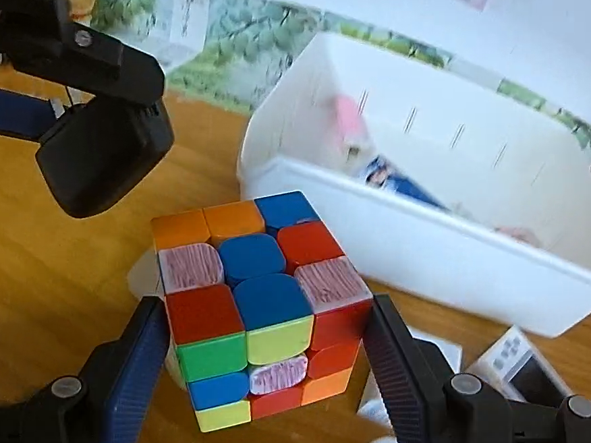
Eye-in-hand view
Q: Imagine someone sliding the coloured puzzle cube located at (x=266, y=299) over to the white bin located at (x=498, y=162). Right or left, in the image?
A: right
Q: To end up at the white bin located at (x=498, y=162), does the coloured puzzle cube located at (x=266, y=299) have to move farther from the camera or closer to it?
A: farther
Q: From what you can see, is the coloured puzzle cube located at (x=266, y=299) too wide to fit between fingers opened to 0.03 m? (yes/no)
A: yes
Q: Answer down or up: on screen, which way is the white bin located at (x=498, y=162) from the coloured puzzle cube located at (x=266, y=299)?
A: up
